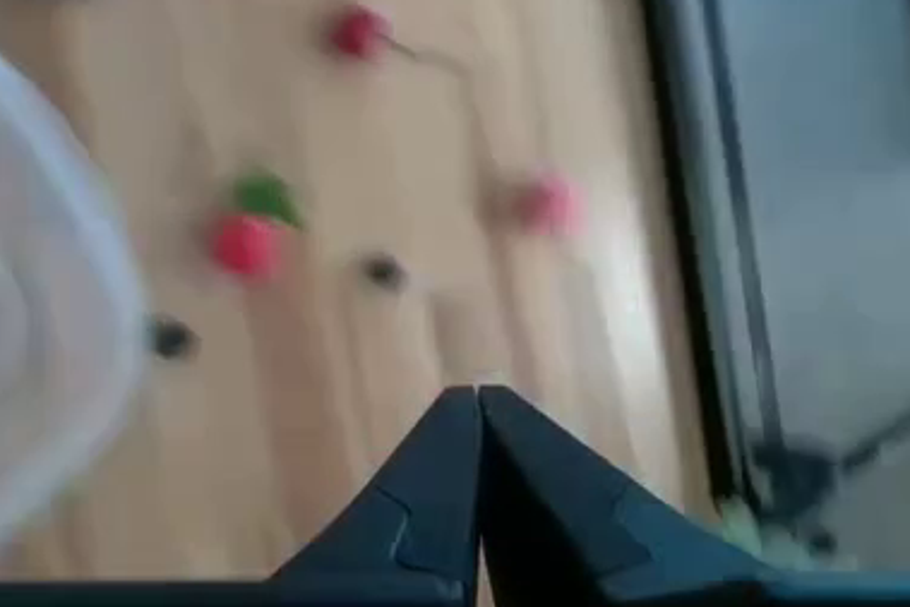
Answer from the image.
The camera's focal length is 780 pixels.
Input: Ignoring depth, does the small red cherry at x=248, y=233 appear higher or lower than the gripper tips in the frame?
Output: Higher
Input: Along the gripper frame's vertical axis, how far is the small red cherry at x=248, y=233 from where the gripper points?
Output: Down: 3.6 cm
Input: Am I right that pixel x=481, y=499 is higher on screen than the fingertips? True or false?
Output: False
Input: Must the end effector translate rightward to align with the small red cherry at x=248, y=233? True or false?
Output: False
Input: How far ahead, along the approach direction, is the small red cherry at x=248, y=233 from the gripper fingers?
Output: Roughly 21.1 cm
